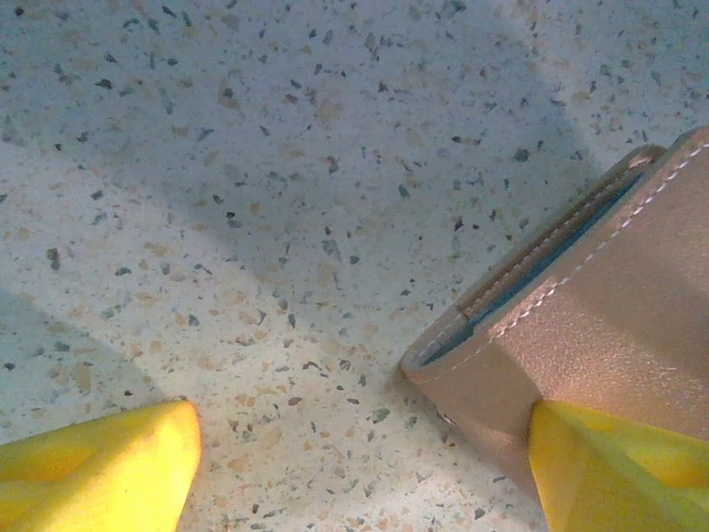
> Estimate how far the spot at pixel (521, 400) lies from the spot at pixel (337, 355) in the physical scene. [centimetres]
4.0 centimetres
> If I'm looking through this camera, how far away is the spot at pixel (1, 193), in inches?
3.2 inches
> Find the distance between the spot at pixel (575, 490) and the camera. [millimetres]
74 millimetres
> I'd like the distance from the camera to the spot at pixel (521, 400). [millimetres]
88 millimetres
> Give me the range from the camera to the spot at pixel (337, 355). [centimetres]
9.9 centimetres
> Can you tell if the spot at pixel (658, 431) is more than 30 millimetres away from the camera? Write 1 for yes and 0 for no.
1
